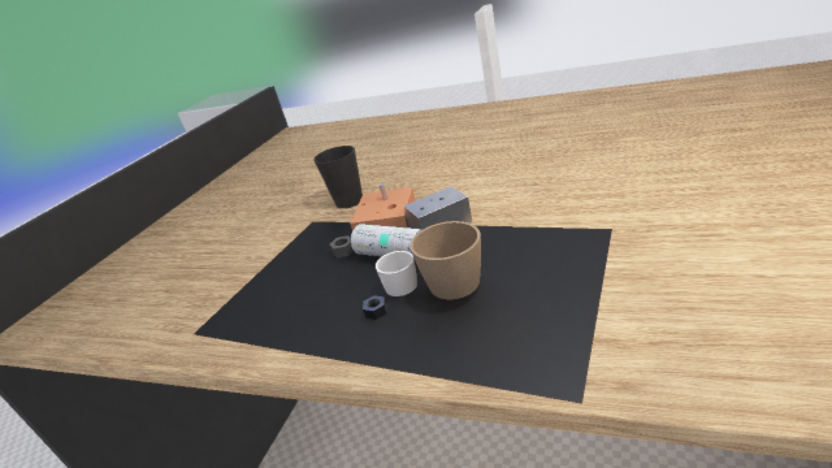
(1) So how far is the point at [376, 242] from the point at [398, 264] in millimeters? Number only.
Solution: 67
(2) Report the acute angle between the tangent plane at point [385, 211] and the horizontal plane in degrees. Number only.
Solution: 3
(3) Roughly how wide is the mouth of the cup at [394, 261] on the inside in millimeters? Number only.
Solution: 54
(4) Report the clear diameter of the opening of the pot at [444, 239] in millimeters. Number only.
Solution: 94
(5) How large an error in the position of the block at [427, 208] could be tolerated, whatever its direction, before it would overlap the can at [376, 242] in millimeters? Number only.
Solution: 16
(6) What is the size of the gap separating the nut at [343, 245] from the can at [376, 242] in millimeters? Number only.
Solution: 17
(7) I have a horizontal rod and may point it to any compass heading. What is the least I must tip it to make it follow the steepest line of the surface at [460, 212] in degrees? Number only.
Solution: 90
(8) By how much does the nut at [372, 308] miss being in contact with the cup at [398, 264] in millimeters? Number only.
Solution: 21
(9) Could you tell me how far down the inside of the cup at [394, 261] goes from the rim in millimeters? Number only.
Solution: 42
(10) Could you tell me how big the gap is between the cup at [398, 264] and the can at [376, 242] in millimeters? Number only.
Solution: 20
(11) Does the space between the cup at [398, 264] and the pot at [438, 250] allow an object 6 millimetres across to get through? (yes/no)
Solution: Yes
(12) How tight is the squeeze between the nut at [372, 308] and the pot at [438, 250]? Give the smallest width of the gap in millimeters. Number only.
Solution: 65
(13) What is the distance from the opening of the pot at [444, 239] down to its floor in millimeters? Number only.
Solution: 75
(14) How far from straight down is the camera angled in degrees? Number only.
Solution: 61
